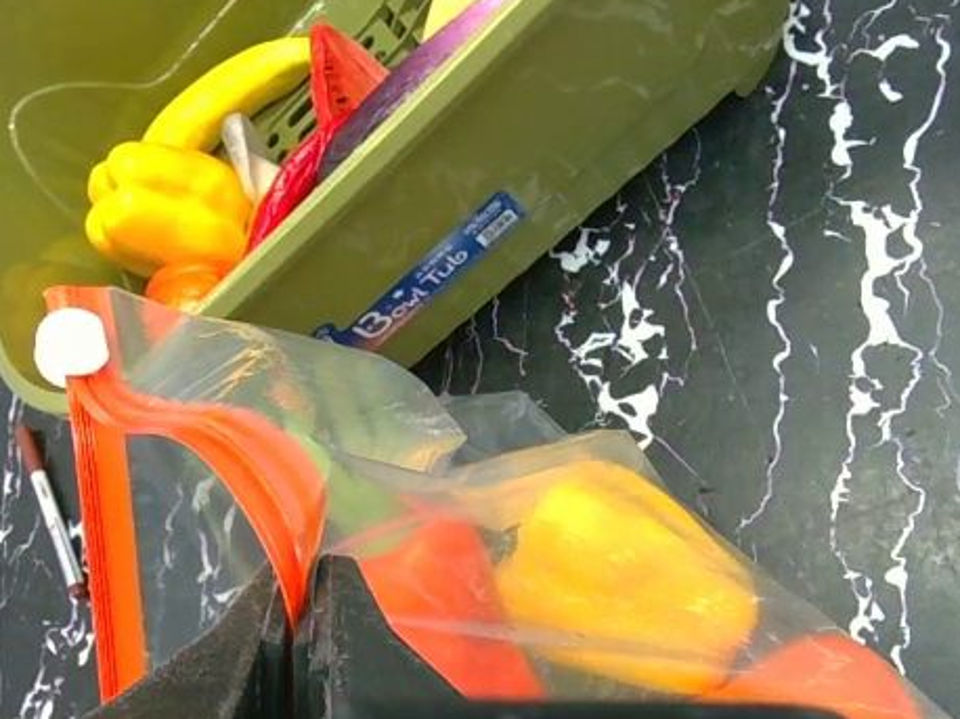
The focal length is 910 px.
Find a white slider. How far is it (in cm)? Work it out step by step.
Location: (72, 344)
Opposite edges: (35, 360), (103, 327)
Apparent size = sqrt((103 - 35)^2 + (360 - 327)^2) = 76 px
Real size ≈ 1.6 cm
Depth = focal length * real size / apparent size = 910 * 1.6 / 76 = 19.2 cm
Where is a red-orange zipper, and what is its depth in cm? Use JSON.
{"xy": [99, 504], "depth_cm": 20.4}
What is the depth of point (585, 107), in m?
0.341
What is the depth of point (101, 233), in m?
0.481
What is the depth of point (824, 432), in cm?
36.1
